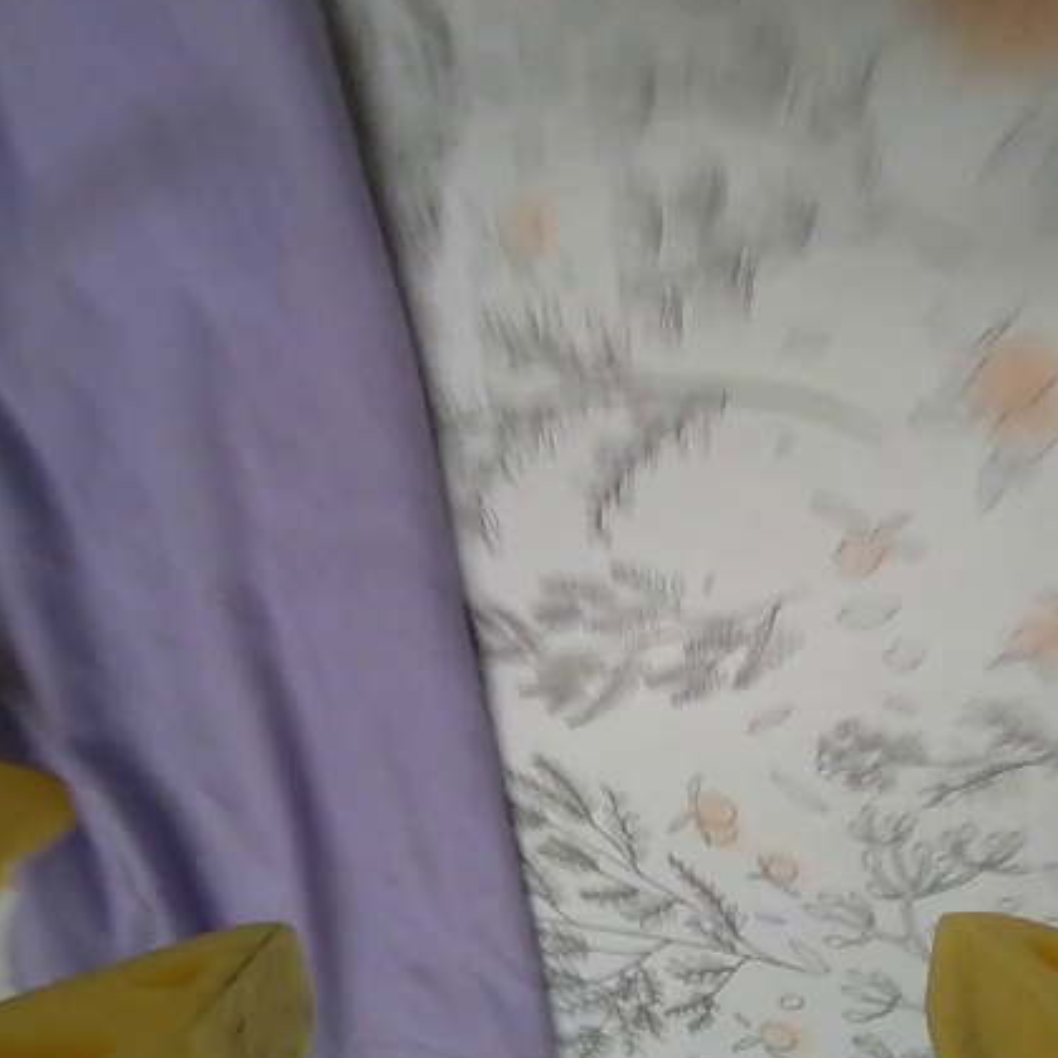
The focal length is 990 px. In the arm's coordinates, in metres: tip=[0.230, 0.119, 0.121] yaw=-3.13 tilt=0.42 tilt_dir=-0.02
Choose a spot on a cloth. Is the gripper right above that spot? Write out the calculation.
Cloth: at (122, 507)
Spot straight below the gripper: (850, 546)
Error right in the picture ≈ -0.191 m
Error up in the picture ≈ -0.015 m (measured in the arm's xy plane; from this camera angle, the point appears above the landing spot)
Picture right, in the arm's axes = (cos(yaw), sin(yaw)) = (cos(-3.13), sin(-3.13)) = (-1.000, -0.012)
Picture up, in the arm's axes = (-sin(yaw), cos(yaw)) = (0.012, -1.000)
Move = error right × picture right + error up × picture up = -0.191 × (-1.000, -0.012) + (-0.015) × (0.012, -1.000) = (0.191, 0.017) m
Target = tip + move = (0.230, 0.119) + (0.191, 0.017) = (0.421, 0.136) m
Length of the move = √(0.191² + 0.017²) = 0.192 m
Lined up (within 0.02 m)? 0.192 ≥ 0.02, so no
